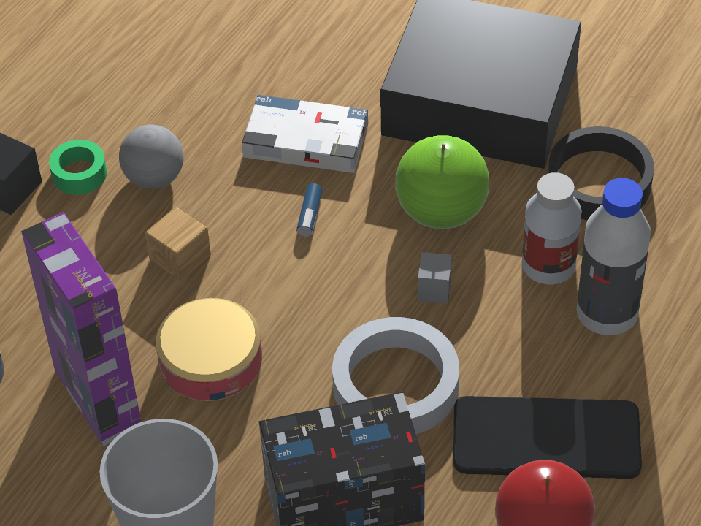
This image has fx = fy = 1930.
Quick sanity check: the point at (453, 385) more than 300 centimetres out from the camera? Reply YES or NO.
NO
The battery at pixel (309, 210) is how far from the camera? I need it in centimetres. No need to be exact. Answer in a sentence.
The distance from the camera to the battery at pixel (309, 210) is 167 centimetres.
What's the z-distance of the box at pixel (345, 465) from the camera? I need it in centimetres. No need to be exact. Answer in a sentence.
The box at pixel (345, 465) lies at roughly 143 centimetres from the camera.
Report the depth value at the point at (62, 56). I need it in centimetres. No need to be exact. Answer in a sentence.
From the viewpoint of this photo, the point at (62, 56) is 182 centimetres away.
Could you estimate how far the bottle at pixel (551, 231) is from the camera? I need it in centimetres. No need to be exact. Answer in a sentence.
Relative to the camera, the bottle at pixel (551, 231) sits at a depth of 158 centimetres.
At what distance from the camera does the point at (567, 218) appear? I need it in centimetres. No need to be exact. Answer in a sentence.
Relative to the camera, the point at (567, 218) sits at a depth of 158 centimetres.
